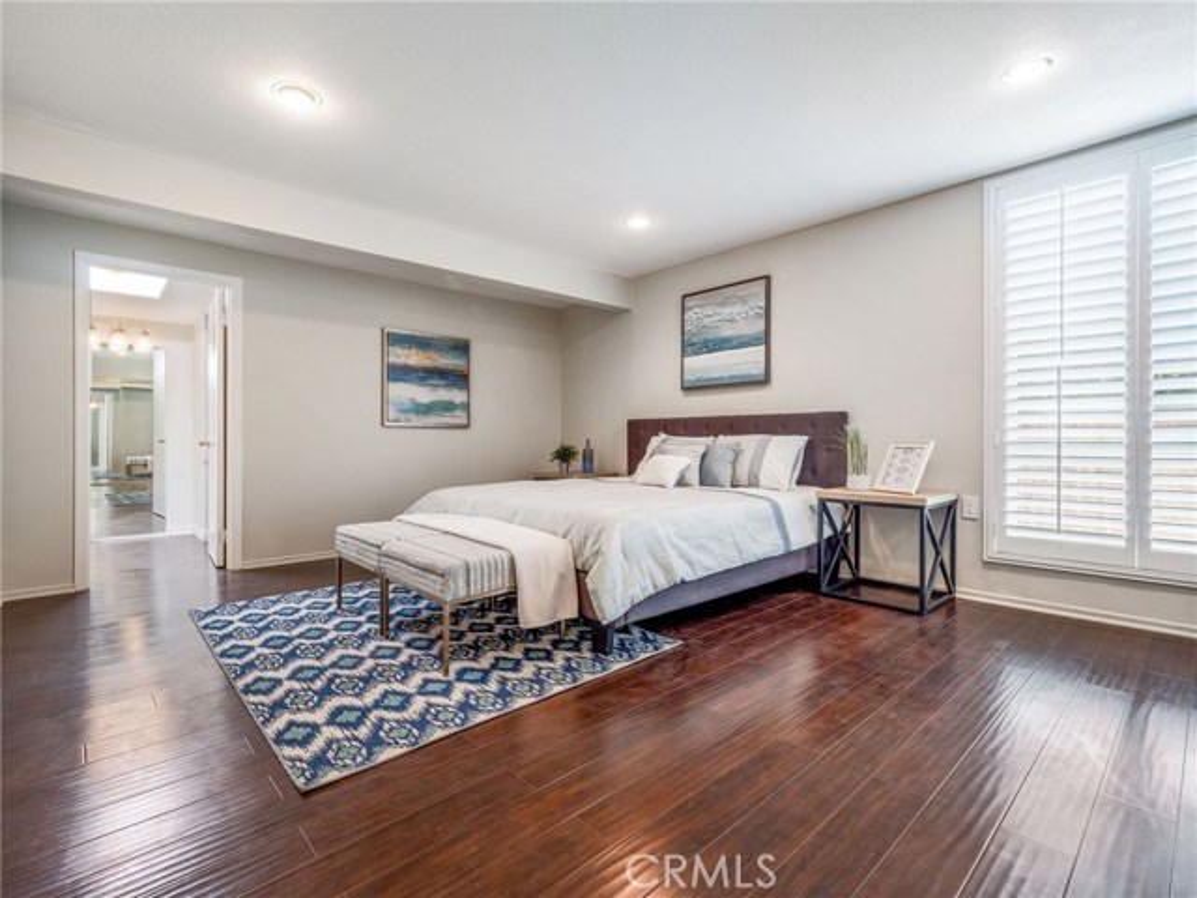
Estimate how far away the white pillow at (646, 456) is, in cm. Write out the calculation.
Opposite edges: (664, 434), (632, 473)
Physical size ~ 42.9 cm
Apparent size = sqrt((664 - 632)**2 + (473 - 434)**2) = 50 px
Focal length ~ 570 px
Depth = focal length * physical size / apparent size = 570 * 42.9 / 50 = 489.1 cm
